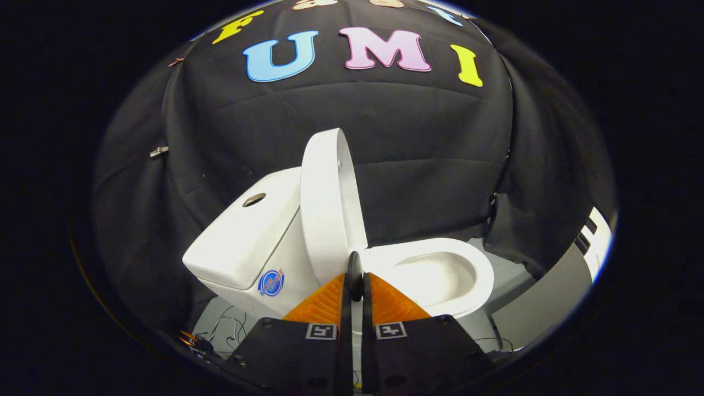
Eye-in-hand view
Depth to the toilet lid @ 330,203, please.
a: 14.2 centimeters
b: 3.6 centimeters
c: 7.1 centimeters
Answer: a: 14.2 centimeters
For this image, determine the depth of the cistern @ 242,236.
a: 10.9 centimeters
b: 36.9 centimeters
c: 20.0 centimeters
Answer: c: 20.0 centimeters
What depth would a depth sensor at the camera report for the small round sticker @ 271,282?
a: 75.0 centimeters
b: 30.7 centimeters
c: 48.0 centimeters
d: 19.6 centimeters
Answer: d: 19.6 centimeters
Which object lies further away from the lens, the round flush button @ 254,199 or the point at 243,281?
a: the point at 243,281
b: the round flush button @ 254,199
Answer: b: the round flush button @ 254,199
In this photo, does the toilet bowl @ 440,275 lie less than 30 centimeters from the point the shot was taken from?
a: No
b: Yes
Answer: a: No
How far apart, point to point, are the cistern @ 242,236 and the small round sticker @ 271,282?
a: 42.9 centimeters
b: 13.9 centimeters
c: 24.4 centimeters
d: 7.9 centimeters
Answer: d: 7.9 centimeters
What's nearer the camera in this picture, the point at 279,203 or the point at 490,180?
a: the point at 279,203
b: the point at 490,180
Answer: a: the point at 279,203
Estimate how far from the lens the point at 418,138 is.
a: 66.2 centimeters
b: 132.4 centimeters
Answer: a: 66.2 centimeters
